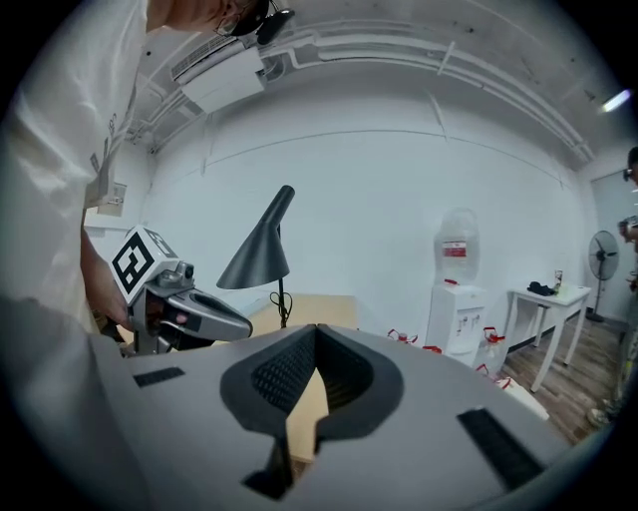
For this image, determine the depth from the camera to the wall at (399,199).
~1.046 m.

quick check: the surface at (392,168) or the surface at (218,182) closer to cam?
The surface at (392,168).

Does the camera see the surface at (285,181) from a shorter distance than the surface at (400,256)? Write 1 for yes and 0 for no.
0

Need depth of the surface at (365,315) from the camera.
~1.094 m.

